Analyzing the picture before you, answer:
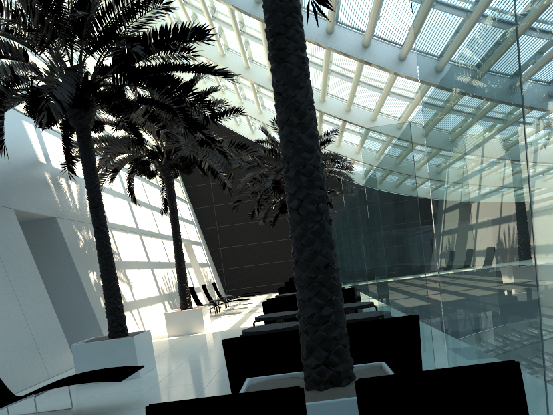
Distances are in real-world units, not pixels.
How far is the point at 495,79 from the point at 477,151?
1.19ft

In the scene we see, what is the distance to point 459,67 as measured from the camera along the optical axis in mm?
3171

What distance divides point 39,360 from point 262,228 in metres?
24.5

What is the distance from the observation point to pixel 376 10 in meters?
13.5

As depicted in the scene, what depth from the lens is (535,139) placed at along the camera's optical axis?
9.83 feet

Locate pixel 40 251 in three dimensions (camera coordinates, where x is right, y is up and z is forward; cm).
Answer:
(-540, -101, 1348)

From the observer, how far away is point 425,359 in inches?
228

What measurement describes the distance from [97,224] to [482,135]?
24.8 ft

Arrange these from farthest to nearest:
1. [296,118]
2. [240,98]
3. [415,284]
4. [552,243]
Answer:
[240,98], [415,284], [296,118], [552,243]

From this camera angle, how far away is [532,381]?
2.99 m

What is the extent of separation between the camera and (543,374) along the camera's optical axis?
2.99 m

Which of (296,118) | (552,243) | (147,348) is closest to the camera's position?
(552,243)

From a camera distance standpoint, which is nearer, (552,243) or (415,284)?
(552,243)

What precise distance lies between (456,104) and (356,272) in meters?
5.75

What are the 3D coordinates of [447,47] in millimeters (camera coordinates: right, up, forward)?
(865, 787, 3183)

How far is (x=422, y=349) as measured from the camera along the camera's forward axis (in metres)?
5.79

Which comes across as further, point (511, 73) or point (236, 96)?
point (236, 96)

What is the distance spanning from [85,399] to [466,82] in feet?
21.0

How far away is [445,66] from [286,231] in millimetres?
30990

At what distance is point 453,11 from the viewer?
320cm

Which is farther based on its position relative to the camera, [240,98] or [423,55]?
[240,98]

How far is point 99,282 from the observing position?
47.4ft

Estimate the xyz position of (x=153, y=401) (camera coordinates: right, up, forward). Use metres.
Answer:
(-1.49, -2.31, 6.74)
